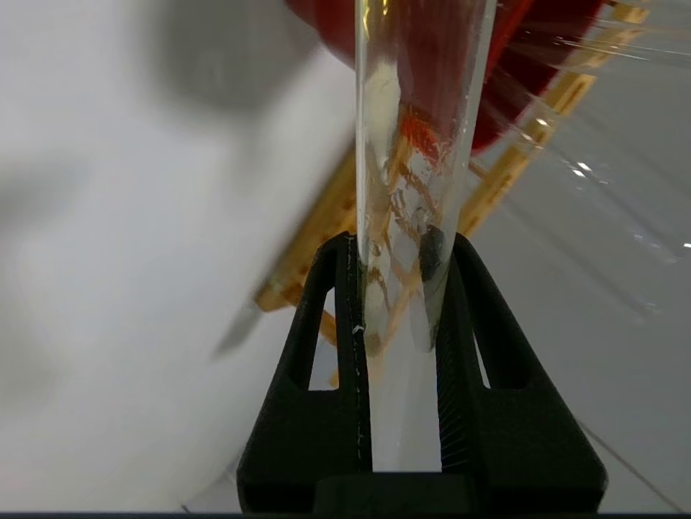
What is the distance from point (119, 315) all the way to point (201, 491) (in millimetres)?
500

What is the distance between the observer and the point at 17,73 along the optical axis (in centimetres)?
12.4

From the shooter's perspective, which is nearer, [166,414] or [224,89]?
[224,89]

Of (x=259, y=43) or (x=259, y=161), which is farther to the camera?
(x=259, y=161)

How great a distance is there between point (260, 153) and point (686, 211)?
37.3cm

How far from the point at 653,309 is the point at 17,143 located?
467 mm

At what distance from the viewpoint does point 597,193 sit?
1.390ft

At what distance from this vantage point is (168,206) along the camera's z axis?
0.670ft

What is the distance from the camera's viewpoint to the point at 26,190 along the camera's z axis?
0.486ft

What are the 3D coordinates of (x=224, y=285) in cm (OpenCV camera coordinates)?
(-7.4, 1.6, 29.1)

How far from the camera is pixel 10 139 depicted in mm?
134

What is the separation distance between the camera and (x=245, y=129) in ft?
0.685

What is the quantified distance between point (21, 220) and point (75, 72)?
5.3 cm

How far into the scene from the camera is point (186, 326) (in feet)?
0.952

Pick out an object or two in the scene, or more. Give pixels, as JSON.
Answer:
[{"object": "clear tube", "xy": [416, 143]}]

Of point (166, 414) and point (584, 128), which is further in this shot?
point (584, 128)

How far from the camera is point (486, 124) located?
172 millimetres

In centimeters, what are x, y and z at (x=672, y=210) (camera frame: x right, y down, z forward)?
(28.4, -4.2, 39.9)
